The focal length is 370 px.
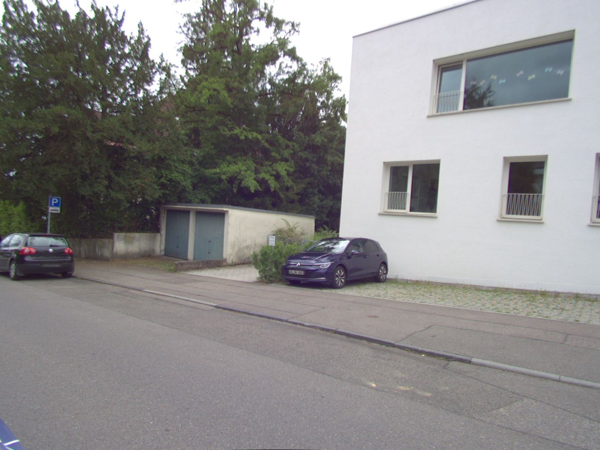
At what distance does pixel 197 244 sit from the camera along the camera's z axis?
17.3 meters

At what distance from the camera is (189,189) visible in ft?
61.6

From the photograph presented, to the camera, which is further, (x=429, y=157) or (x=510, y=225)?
(x=429, y=157)

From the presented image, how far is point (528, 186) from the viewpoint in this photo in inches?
460

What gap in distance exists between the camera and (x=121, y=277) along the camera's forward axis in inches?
483

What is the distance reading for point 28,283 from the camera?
35.0 feet

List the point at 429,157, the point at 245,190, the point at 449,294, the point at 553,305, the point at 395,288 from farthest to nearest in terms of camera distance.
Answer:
the point at 245,190 → the point at 429,157 → the point at 395,288 → the point at 449,294 → the point at 553,305

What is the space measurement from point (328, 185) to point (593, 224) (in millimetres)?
20279

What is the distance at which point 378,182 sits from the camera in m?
14.2

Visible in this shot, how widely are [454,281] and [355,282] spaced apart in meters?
3.27

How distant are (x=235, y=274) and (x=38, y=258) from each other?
20.7 feet

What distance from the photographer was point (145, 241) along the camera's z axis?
18383mm

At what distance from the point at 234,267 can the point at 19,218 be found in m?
18.2

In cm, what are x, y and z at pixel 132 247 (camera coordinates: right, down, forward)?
(-820, 105, 1787)

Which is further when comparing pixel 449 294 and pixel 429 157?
pixel 429 157

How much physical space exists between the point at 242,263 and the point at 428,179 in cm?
2100

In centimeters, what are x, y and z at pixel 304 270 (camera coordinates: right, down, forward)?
(10, 120, 1017)

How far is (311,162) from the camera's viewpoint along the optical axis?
80.9ft

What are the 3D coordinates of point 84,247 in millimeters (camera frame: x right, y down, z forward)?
(-11151, 1143, 18749)

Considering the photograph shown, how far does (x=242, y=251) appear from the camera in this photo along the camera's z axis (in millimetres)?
16457

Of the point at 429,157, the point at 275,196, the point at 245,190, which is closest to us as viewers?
the point at 429,157

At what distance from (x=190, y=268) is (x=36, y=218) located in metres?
15.7

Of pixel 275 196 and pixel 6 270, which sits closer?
pixel 6 270
